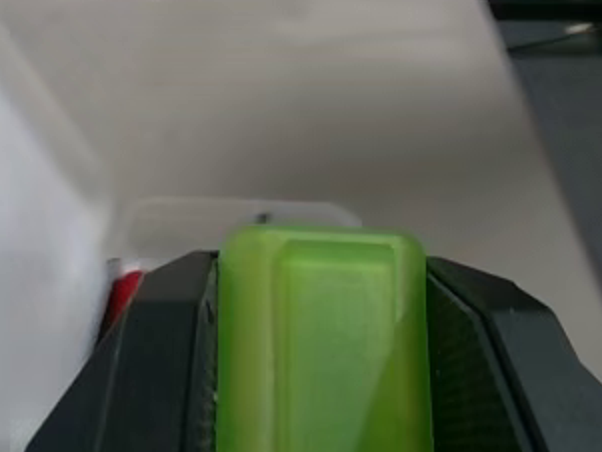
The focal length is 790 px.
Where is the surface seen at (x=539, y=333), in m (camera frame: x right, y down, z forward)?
(0.022, 0.010, 0.074)

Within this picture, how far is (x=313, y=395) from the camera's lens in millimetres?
84

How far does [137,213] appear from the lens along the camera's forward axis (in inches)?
11.44

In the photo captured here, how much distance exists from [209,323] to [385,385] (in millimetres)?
20

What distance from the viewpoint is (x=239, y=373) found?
0.280 feet

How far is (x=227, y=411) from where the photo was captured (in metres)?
0.084

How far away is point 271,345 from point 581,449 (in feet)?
0.115

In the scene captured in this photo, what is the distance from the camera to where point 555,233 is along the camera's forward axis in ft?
0.955

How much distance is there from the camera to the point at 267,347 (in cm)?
8.6

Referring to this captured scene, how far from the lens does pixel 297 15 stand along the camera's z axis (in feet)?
1.320

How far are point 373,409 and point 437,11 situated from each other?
357 mm

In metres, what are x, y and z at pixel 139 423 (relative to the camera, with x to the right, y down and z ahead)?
(-0.013, 0.016, 0.063)

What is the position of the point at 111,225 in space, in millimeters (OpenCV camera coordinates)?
(-69, 0, 281)

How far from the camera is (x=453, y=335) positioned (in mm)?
81

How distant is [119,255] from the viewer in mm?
274
